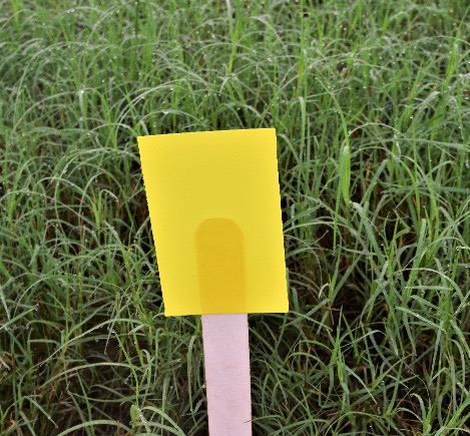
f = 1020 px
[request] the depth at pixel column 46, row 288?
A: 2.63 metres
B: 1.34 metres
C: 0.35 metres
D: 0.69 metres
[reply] B
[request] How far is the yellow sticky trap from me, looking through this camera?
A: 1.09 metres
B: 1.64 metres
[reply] A
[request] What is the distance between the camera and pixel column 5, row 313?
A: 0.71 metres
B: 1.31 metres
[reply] B
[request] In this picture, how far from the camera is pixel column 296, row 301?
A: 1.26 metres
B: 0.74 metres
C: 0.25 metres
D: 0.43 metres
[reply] A
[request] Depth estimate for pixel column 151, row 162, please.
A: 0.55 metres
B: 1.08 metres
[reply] B
